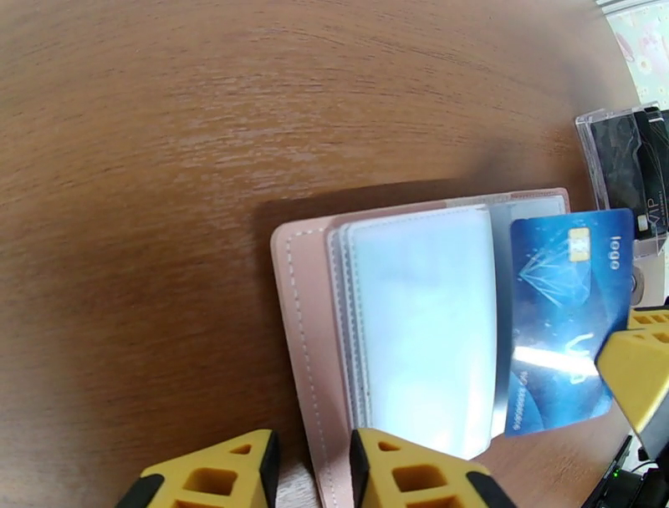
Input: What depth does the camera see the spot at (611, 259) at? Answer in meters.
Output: 0.09m.
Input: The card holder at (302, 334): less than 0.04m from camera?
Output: No.
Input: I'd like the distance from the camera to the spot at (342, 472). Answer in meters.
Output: 0.10m.
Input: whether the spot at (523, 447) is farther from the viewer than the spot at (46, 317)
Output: Yes.
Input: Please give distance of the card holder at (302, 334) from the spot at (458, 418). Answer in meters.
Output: 0.07m.
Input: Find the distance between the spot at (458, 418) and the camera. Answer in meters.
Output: 0.11m.
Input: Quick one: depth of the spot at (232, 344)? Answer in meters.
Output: 0.09m.
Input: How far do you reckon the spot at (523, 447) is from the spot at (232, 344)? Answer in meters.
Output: 0.16m.
